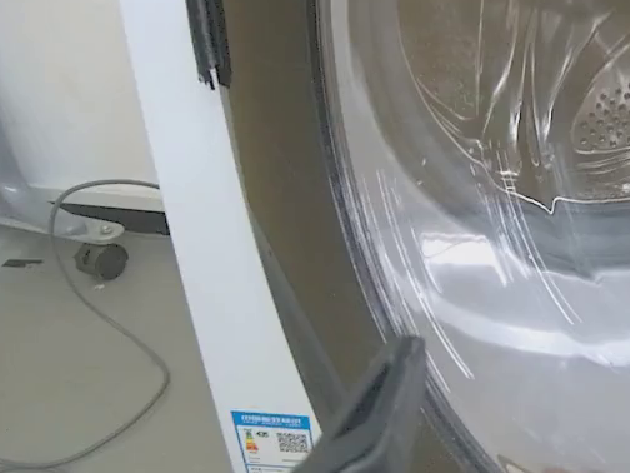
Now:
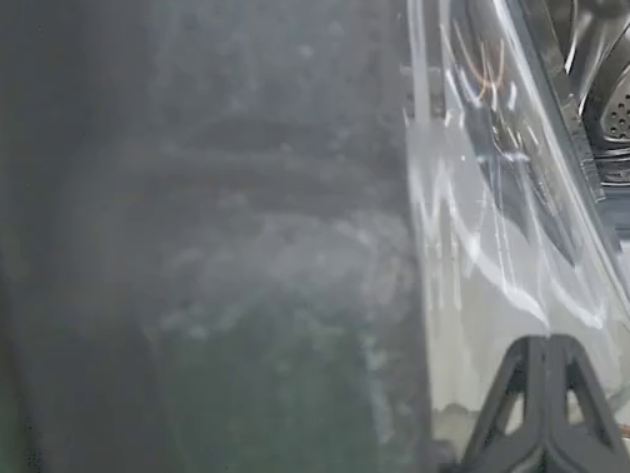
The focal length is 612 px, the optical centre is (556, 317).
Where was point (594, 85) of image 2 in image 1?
[562, 92]
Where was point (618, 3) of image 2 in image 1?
[584, 5]
